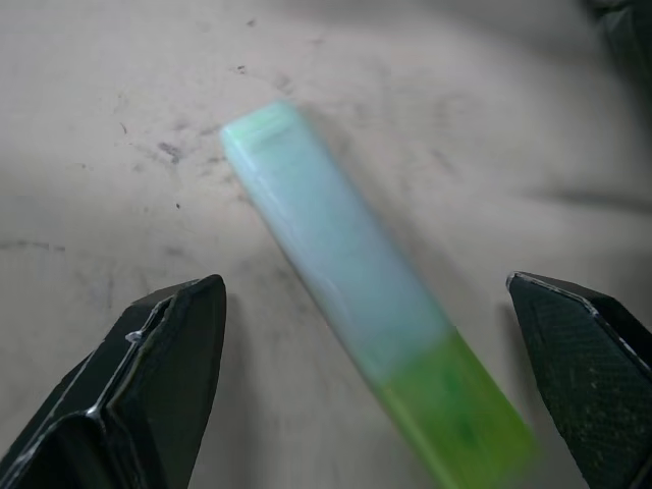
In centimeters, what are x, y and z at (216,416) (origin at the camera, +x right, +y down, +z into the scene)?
(-2.5, 4.2, 9.6)

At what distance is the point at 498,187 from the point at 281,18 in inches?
3.65

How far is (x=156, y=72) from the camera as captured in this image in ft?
0.411

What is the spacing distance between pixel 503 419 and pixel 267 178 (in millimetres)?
83

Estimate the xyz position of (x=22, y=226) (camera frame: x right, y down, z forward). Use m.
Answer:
(-0.079, -0.005, 0.105)

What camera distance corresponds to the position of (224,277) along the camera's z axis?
0.108m

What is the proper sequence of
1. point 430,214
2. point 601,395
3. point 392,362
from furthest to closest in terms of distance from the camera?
point 430,214
point 392,362
point 601,395

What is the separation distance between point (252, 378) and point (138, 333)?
4.1cm

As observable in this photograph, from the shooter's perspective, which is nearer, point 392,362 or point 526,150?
point 392,362

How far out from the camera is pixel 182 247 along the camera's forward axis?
0.358 feet

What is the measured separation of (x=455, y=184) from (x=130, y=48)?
0.369ft

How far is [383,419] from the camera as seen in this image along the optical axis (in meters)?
0.100

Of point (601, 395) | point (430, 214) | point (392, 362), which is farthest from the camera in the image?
point (430, 214)

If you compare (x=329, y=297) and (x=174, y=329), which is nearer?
(x=174, y=329)

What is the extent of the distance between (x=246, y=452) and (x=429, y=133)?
0.351ft

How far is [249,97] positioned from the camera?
12.6 cm

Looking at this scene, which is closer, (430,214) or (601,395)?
(601,395)

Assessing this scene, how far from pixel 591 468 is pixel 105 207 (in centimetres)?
12.6

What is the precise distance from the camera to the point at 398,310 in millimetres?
98

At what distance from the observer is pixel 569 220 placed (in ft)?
0.408

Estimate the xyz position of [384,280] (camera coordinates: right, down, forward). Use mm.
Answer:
(17, 9, 102)

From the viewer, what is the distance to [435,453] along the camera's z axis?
0.287ft

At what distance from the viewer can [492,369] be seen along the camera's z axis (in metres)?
0.106
